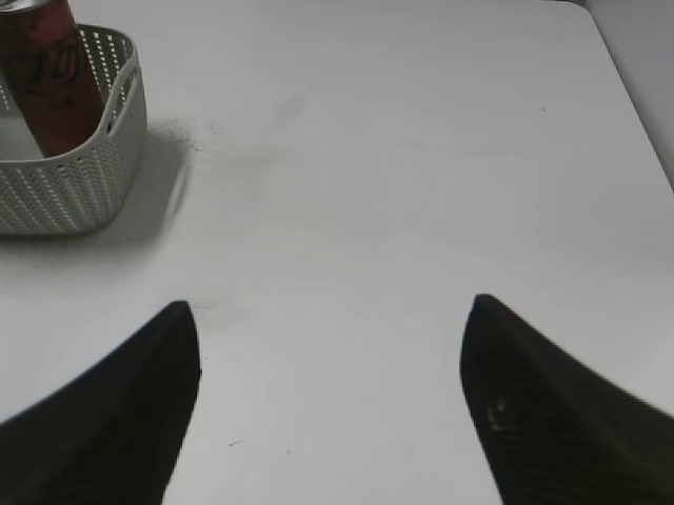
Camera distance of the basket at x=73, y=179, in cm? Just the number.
33.7
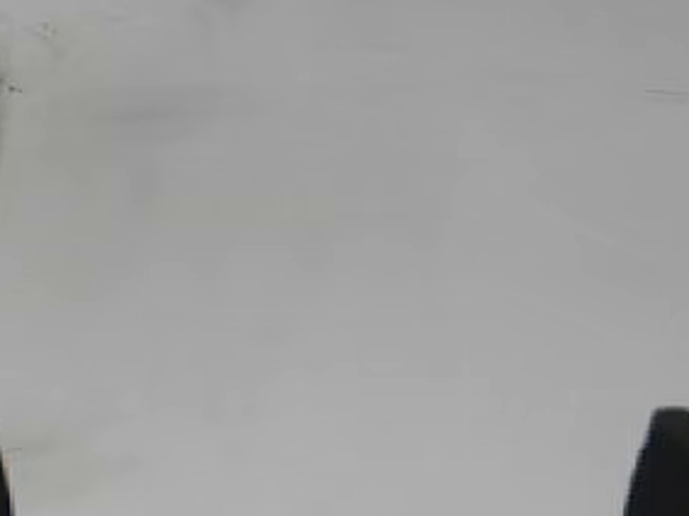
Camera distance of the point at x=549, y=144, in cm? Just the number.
43.7
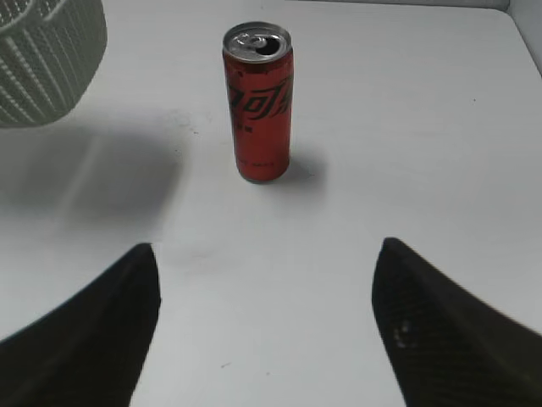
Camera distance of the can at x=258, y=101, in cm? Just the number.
32.5
